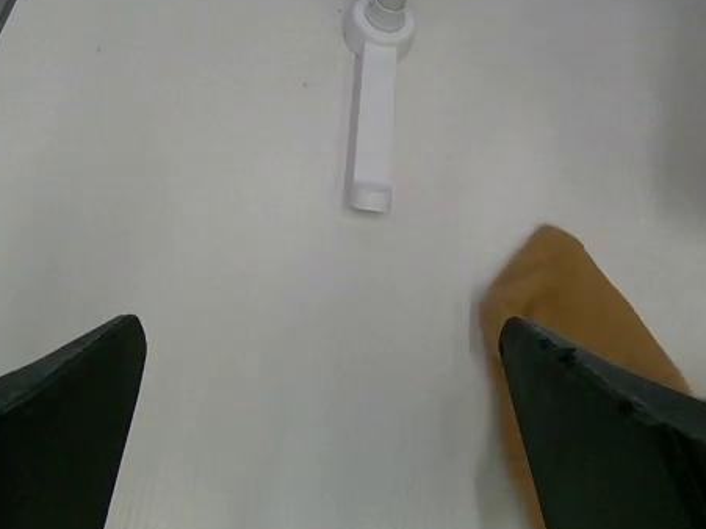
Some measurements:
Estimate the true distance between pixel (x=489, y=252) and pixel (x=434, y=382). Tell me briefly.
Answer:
Going straight from pixel (x=489, y=252) to pixel (x=434, y=382) covers 11.4cm.
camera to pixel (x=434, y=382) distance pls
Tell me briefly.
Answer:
In camera coordinates, pixel (x=434, y=382) has a depth of 42.7cm.
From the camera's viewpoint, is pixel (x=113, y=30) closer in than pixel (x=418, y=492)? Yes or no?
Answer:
No.
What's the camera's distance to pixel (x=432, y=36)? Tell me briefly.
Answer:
The camera is separated from pixel (x=432, y=36) by 55.5cm.
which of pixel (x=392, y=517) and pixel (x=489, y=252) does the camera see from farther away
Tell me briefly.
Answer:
Ranking pixel (x=392, y=517) and pixel (x=489, y=252) by depth, the farther comes out as pixel (x=489, y=252).
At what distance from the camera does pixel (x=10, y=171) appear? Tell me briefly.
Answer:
Along the camera's viewing axis, pixel (x=10, y=171) is 43.2cm out.
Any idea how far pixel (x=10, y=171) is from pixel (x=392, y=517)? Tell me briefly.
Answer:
From pixel (x=10, y=171) to pixel (x=392, y=517) it is 35.9cm.
